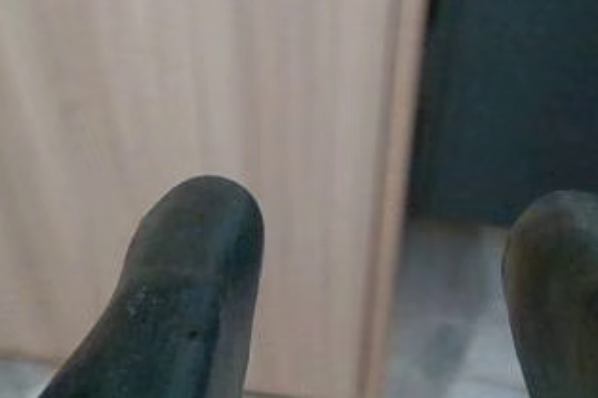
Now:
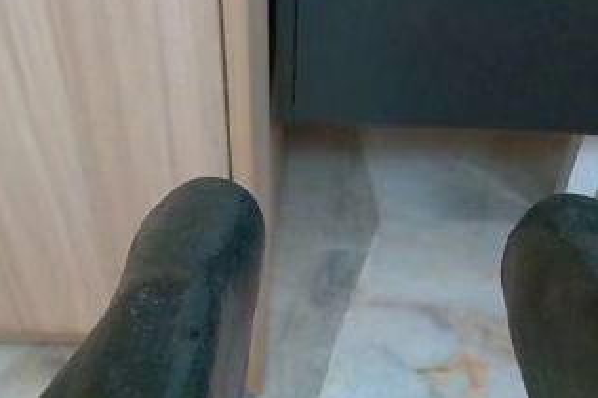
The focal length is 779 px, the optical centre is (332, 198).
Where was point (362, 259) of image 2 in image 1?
[471, 337]
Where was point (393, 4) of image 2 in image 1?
[526, 130]
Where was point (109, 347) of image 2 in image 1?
on the gripper
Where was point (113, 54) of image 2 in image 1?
[290, 179]
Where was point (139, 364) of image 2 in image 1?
on the gripper
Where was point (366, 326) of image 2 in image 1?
out of view
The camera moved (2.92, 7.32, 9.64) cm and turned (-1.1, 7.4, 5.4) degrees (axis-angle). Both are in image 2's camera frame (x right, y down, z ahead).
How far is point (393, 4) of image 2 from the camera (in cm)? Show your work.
Match in image 1: (526, 130)
Lens distortion: small
With the camera's turn undone = (526, 130) rotated by (1.1, -7.4, -5.4) degrees = (415, 104)
Shift in y = 104 − 4 = 100 px
Pixels from centre = 104 − 198 = -94 px
Depth = (focal length × move down − pixels from centre × move ahead) / shift = (779 × 7.32 − (-94) × 9.64) / 100 = (5702.28 − (-906.16)) / 100 = 6608.44 / 100 = 66.1 cm
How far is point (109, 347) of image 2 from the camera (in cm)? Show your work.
Match in image 1: it moves with the camera, so can't triangulate
Depth by eye ≈ 6.6 cm
